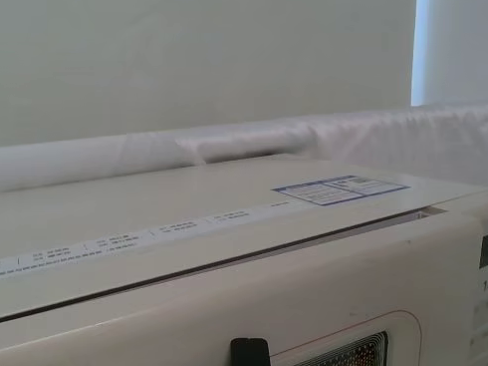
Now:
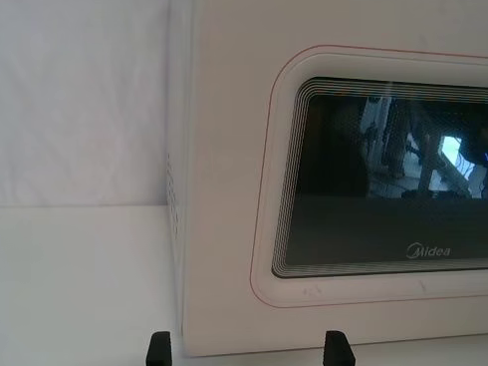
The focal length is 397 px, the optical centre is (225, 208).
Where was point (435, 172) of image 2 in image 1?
out of view
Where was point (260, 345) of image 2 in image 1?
out of view
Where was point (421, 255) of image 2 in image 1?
out of view
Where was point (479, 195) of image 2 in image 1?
out of view
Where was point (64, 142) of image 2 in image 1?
out of view
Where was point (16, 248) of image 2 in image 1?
out of view
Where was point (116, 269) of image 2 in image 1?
out of view
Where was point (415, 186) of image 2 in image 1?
out of view
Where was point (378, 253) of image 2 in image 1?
out of view
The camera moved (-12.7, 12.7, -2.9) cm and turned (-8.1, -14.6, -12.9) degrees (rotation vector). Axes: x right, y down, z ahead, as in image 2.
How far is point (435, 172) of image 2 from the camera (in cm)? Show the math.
In image 1: out of view, so can't triangulate
Depth ≈ 24.2 cm
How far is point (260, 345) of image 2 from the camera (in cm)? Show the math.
In image 1: out of view, so can't triangulate
Depth ≈ 28.0 cm
